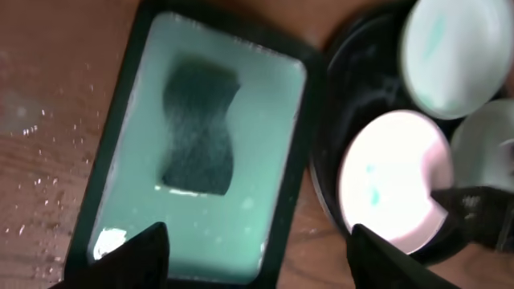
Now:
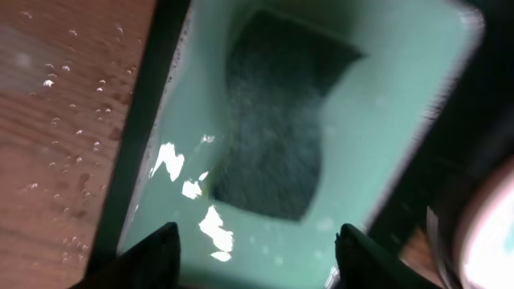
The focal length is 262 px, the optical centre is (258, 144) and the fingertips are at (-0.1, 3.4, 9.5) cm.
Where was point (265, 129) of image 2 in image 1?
[191, 133]
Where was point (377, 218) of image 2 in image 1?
[280, 191]
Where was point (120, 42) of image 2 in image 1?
[91, 96]
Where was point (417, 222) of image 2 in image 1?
[300, 182]
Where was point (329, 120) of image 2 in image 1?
[232, 128]
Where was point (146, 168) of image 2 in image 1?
[112, 177]
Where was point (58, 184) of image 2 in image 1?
[38, 201]
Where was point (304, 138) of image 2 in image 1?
[217, 138]
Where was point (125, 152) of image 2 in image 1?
[97, 167]
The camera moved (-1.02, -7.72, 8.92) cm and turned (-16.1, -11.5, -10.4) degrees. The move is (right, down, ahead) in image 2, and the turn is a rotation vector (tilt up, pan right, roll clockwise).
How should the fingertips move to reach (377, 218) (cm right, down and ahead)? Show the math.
Same point in image 1: (280, 191)
Lens distortion: small
With the camera's turn undone = (280, 191) rotated by (16.1, 11.5, 10.4) degrees = (332, 125)
Disparity in y = 125 − 218 = -93 px
Pixels from centre = 125 − 144 = -19 px
Depth = (focal length × move down − pixels from centre × move ahead) / disparity = (262 × (-7.72) − (-19) × 8.92) / (-93) = (-2022.64 − (-169.48)) / (-93) = -1853.16 / (-93) = 19.9 cm
Right of the camera = (x − centre x) × depth / focal length = (377 − 258) × 19.9 / 262 = 9.0 cm
Down from the camera = (y − centre y) × depth / focal length = (218 − 144) × 19.9 / 262 = 5.6 cm
Offset = (right, down, depth) − fingertips = (9.0, 5.6, 19.9) − (-0.1, 3.4, 9.5) = (9.1, 2.2, 10.4) cm
Is that point where the fingertips would close? no
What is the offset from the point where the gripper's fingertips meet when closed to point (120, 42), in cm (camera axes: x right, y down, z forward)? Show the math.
Same point in image 1: (91, 96)
Lens distortion: small
With the camera's turn undone = (91, 96) rotated by (16.1, 11.5, 10.4) degrees = (162, -3)
Disparity in y = -3 − 42 = -45 px
Pixels from centre = -3 − 144 = -147 px
Depth = (focal length × move down − pixels from centre × move ahead) / disparity = (262 × (-7.72) − (-147) × 8.92) / (-45) = (-2022.64 − (-1311.24)) / (-45) = -711.4 / (-45) = 15.8 cm
Right of the camera = (x − centre x) × depth / focal length = (120 − 258) × 15.8 / 262 = -8.3 cm
Down from the camera = (y − centre y) × depth / focal length = (42 − 144) × 15.8 / 262 = -6.2 cm
Offset = (right, down, depth) − fingertips = (-8.3, -6.2, 15.8) − (-0.1, 3.4, 9.5) = (-8.2, -9.6, 6.3) cm
Is that point where the fingertips would close? no
